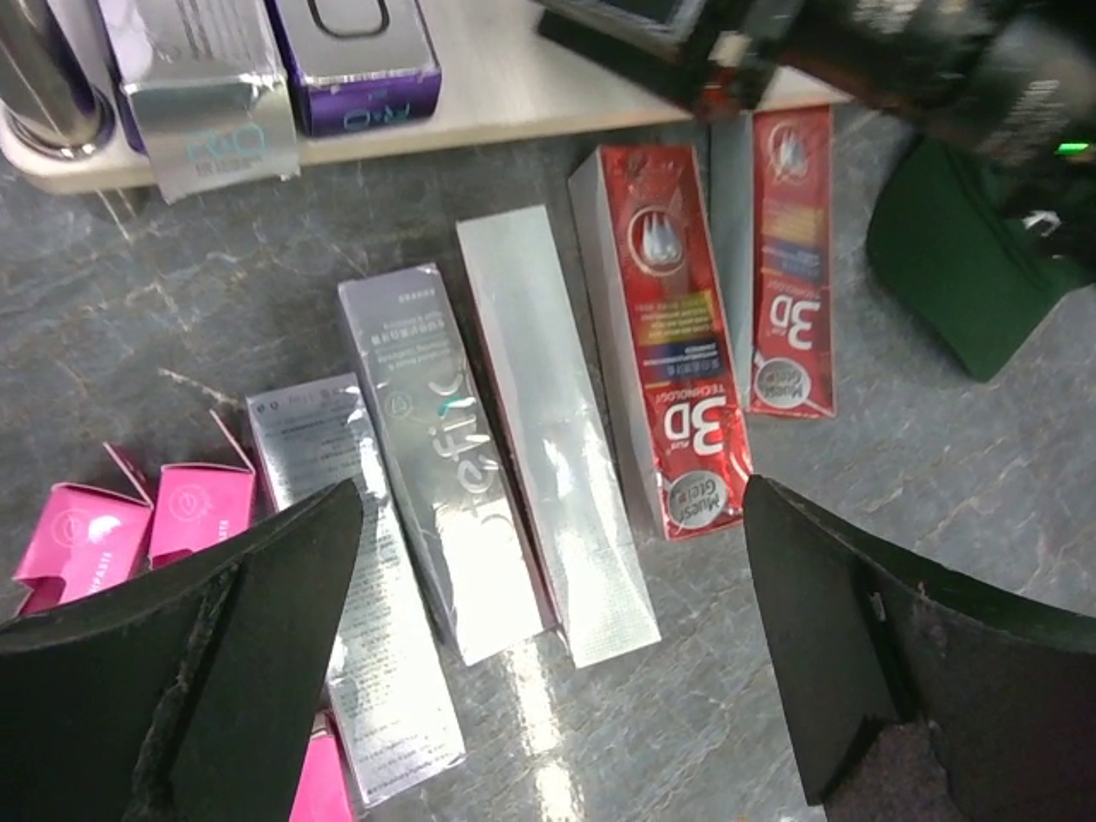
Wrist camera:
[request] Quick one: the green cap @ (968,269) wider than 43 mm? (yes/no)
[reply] yes
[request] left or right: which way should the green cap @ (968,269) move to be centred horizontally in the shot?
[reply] left
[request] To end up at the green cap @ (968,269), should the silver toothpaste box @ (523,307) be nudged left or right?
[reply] right
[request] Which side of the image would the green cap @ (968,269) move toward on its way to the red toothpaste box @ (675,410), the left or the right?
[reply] left
